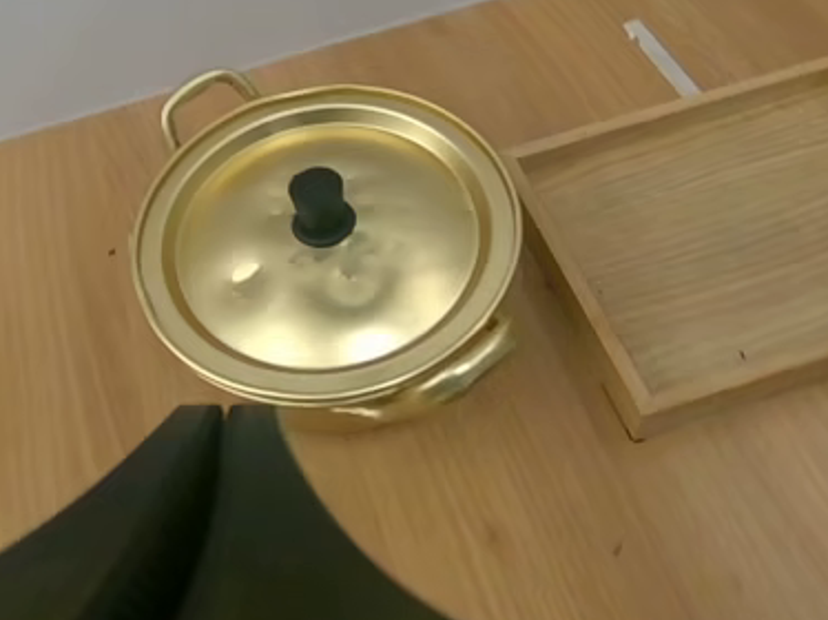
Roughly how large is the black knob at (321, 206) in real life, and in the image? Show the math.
Physical span ≈ 3.4 cm
Opposite edges: (319, 166), (324, 246)
Apparent span = √((324 - 319)² + (246 - 166)²) = 80 px
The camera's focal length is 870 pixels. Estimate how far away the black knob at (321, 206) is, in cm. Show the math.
Distance from the camera = focal length × physical span / apparent span = 870 × 3.4 / 80 = 37.0 cm
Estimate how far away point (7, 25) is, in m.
0.484
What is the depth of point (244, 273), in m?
0.366
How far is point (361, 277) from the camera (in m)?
0.355
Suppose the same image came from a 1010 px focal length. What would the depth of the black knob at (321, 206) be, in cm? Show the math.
Distance from the camera = focal length × physical span / apparent span = 1010 × 3.4 / 80 = 42.9 cm
